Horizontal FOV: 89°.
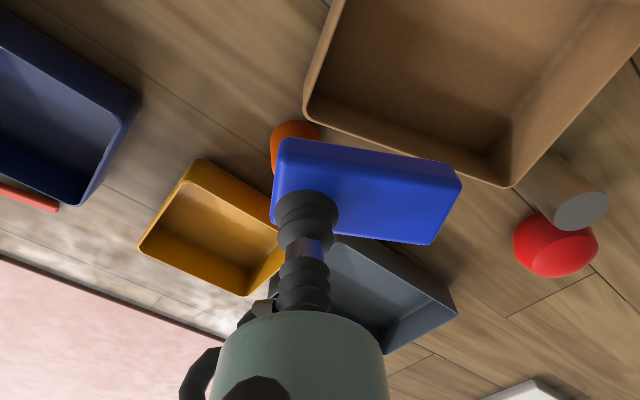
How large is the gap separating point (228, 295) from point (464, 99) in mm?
389

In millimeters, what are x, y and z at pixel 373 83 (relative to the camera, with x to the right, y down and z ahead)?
(47, -103, 286)

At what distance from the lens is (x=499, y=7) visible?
0.25 meters

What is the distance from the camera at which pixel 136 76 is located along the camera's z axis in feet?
0.92

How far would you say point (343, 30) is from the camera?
26.0 cm

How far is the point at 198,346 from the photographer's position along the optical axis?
0.53 meters

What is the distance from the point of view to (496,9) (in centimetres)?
25.3

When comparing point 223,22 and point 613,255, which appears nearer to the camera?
point 223,22

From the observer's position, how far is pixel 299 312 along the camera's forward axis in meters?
0.07

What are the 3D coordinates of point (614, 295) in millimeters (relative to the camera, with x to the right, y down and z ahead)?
(441, 143, 485)

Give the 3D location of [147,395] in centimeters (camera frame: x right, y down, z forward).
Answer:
(-33.9, 38.5, 63.7)

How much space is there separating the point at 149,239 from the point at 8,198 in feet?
0.52

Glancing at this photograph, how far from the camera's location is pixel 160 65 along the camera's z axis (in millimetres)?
276

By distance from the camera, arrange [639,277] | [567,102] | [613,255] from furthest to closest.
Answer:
1. [639,277]
2. [613,255]
3. [567,102]

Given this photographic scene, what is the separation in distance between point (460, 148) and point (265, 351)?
31.2 cm

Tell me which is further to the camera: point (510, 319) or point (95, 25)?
point (510, 319)

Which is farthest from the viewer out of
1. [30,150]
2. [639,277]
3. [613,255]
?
[639,277]

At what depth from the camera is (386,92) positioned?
0.954 ft

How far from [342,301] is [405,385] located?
318mm

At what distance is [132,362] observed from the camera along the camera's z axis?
559 millimetres

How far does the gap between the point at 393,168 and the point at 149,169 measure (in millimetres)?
301

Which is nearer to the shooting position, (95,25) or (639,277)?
(95,25)

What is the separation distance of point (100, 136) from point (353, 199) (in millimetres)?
300
